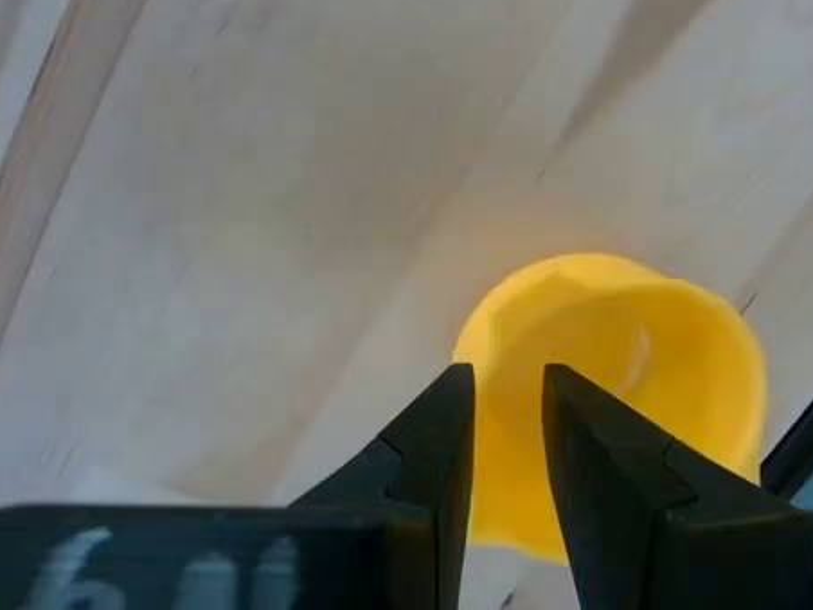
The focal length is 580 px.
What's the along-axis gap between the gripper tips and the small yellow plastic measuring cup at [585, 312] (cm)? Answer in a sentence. The gripper's remaining advance to be level with the small yellow plastic measuring cup at [585, 312] is 3.3cm.
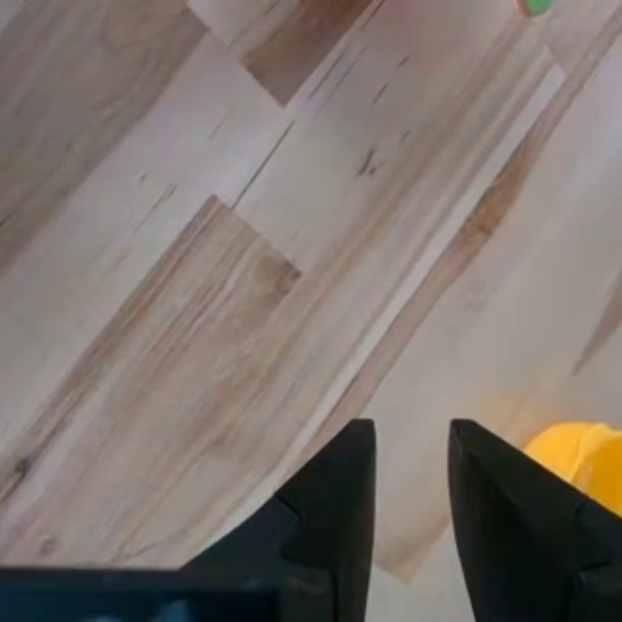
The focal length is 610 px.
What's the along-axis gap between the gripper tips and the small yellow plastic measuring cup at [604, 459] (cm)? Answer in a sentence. The gripper's remaining advance to be level with the small yellow plastic measuring cup at [604, 459] is 15.8cm.
